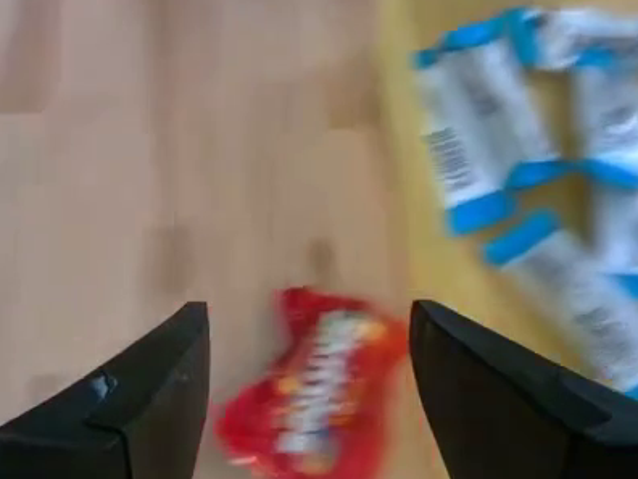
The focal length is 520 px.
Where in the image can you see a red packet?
(310, 400)

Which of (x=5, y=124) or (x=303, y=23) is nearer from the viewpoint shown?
(x=5, y=124)

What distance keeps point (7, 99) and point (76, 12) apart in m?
0.061

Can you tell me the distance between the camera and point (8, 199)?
0.231 m

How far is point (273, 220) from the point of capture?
24.3cm

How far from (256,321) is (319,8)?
17.3cm

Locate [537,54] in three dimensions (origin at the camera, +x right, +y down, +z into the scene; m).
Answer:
(0.108, -0.093, 0.272)

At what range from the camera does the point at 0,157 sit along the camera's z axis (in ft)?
0.777

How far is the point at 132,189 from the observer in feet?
0.786

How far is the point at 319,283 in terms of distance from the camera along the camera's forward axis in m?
0.236

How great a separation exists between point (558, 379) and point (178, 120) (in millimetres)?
221

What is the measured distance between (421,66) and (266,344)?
0.155m

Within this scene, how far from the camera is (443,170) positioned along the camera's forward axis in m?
0.247

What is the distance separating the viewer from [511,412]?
0.242 feet

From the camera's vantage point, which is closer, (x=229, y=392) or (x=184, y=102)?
(x=229, y=392)

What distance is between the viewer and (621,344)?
0.219 metres

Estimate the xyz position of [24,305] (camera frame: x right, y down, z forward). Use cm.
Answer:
(-12.7, 2.9, 21.6)

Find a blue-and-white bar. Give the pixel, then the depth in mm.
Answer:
(485, 113), 253 mm

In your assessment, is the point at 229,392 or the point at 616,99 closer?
the point at 229,392
